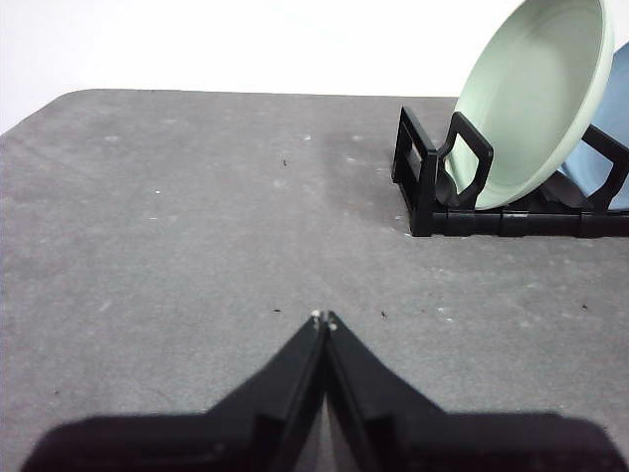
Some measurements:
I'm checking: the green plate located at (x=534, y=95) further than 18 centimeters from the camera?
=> yes
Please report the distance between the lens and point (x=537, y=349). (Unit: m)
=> The camera is separated from point (x=537, y=349) by 0.286 meters.
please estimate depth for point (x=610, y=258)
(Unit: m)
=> Point (x=610, y=258) has a depth from the camera of 0.374 meters.
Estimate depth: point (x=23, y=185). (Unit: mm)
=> In this image, the depth of point (x=23, y=185) is roughly 447 millimeters.
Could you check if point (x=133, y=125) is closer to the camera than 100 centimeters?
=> yes
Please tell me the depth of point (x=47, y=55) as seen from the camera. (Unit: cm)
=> The camera sees point (x=47, y=55) at a depth of 69.9 centimeters.
